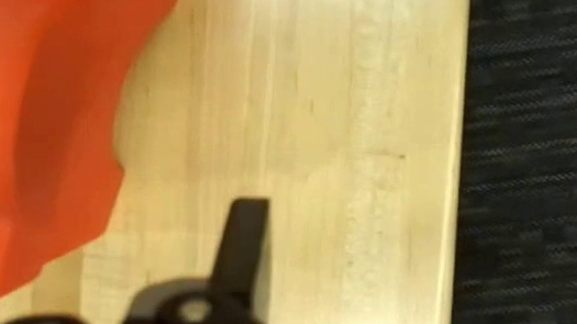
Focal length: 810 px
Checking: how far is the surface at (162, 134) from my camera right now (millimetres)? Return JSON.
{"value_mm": 402}
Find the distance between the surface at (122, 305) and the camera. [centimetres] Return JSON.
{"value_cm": 41.4}
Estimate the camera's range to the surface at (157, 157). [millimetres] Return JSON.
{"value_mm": 403}
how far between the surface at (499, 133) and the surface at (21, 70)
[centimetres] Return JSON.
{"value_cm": 113.3}
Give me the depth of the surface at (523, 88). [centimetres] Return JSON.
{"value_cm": 130.9}
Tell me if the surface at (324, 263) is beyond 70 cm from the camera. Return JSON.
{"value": false}
